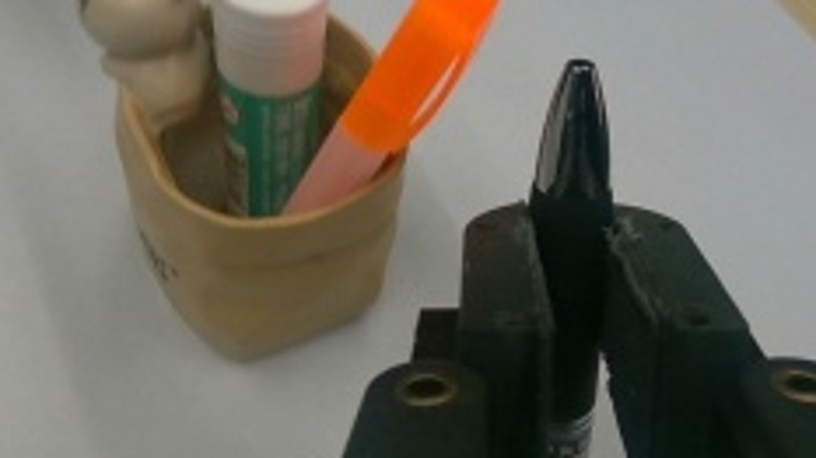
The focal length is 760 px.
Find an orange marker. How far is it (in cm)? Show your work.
Pixel: (415, 71)
Opposite edges: (366, 80), (427, 121)
Apparent size = √((427 − 366)² + (121 − 80)²) = 73 px
Physical size ≈ 1.6 cm
Distance = focal length × physical size / apparent size = 760 × 1.6 / 73 = 16.7 cm
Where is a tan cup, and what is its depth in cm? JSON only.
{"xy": [267, 277], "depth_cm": 18.6}
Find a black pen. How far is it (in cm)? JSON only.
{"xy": [569, 204], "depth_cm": 9.7}
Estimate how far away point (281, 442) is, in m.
0.22
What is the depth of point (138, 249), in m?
0.24
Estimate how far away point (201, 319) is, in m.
0.21
